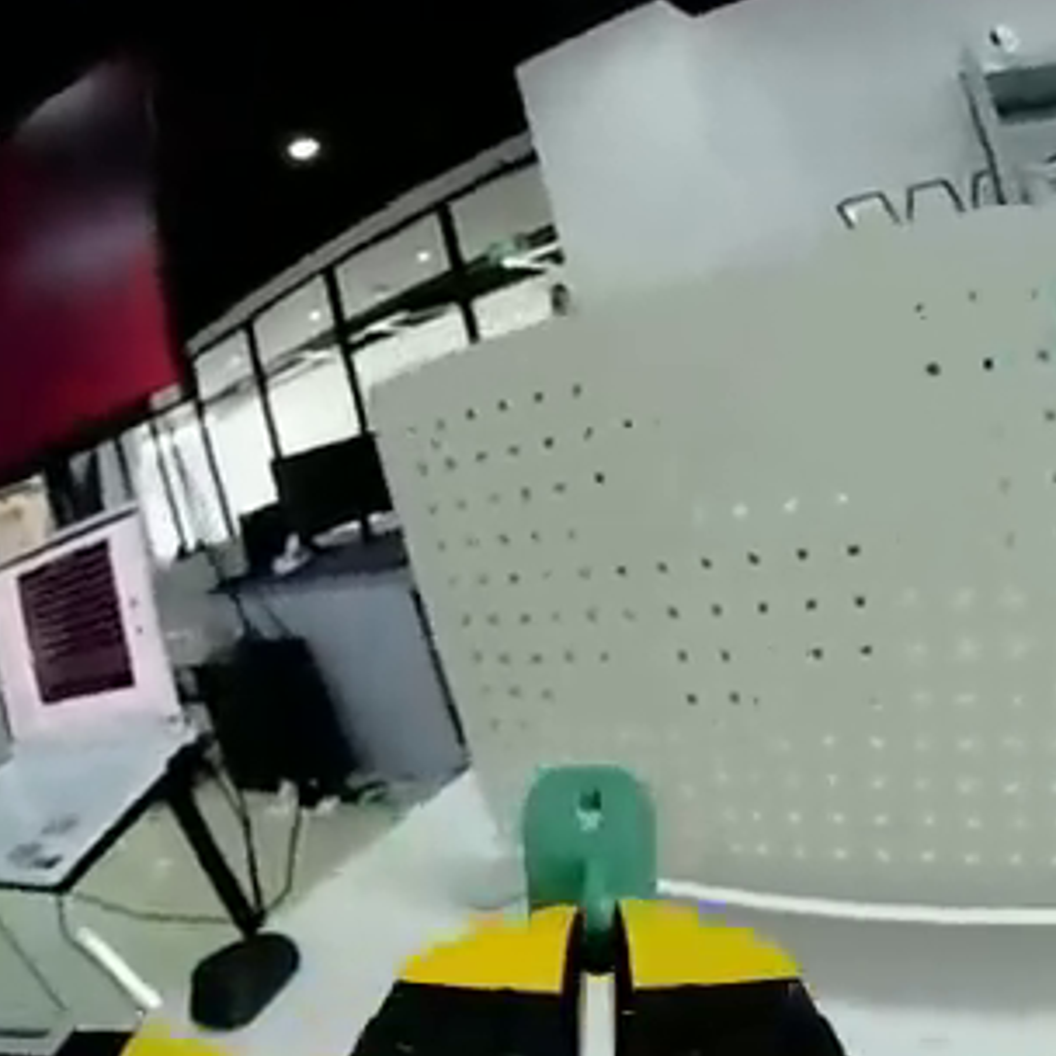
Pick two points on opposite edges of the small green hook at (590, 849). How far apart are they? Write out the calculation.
Actual size ≈ 2.5 cm
Edge pixels: (523, 853), (655, 847)
Size in pixels = √((655 − 523)² + (853 − 847)²) = 132 px
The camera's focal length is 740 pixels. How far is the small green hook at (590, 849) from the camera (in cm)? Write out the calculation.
Distance from the camera = focal length × actual size / size in pixels = 740 × 2.5 / 132 = 14.0 cm
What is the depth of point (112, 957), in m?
1.61
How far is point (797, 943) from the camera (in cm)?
38.6
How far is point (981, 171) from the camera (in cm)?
205.3
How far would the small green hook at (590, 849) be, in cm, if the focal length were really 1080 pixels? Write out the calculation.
Distance from the camera = focal length × actual size / size in pixels = 1080 × 2.5 / 132 = 20.5 cm
